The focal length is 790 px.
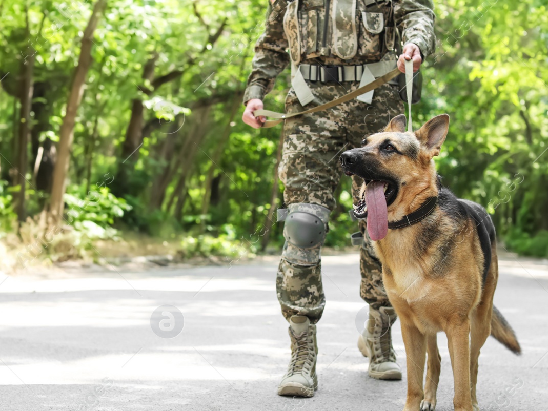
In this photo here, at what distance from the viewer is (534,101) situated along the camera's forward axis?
75.7ft

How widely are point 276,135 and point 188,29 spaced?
7148mm

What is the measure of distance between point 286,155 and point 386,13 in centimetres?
106

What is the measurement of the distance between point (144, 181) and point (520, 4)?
1018 centimetres

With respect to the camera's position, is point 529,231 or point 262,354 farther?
point 529,231

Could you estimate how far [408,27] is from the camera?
459 cm

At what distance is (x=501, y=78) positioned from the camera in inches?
806

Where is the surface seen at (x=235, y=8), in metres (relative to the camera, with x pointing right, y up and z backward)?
(-0.91, 4.56, -18.35)

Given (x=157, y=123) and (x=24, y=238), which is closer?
(x=24, y=238)

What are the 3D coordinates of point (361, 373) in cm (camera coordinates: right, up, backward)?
(58, -112, -521)

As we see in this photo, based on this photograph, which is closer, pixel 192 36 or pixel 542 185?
pixel 192 36

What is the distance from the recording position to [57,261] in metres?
12.9

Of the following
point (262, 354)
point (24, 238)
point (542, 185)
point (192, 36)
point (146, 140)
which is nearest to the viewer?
point (262, 354)

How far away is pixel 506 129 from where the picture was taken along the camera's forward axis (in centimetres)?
2750

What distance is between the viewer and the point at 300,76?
4.90 meters

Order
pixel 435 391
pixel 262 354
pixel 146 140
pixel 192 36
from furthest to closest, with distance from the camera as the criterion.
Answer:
pixel 146 140, pixel 192 36, pixel 262 354, pixel 435 391

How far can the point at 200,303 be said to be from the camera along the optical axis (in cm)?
881

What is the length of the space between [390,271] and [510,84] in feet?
59.6

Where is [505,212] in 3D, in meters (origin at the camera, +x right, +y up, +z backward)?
(11.28, -0.34, -38.34)

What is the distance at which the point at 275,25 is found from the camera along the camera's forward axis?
5222 mm

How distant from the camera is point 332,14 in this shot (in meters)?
4.75

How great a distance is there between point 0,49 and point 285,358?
13147 mm

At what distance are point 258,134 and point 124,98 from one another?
22.0 feet
